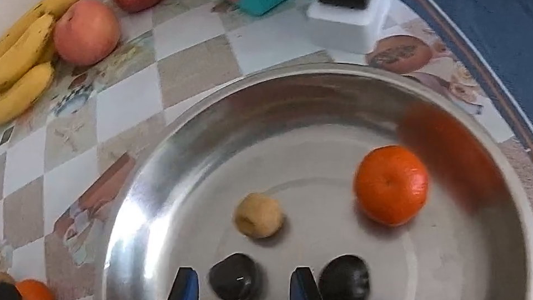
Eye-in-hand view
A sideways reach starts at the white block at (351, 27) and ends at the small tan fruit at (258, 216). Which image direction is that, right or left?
Left.
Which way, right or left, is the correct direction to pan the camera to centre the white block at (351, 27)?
Right.
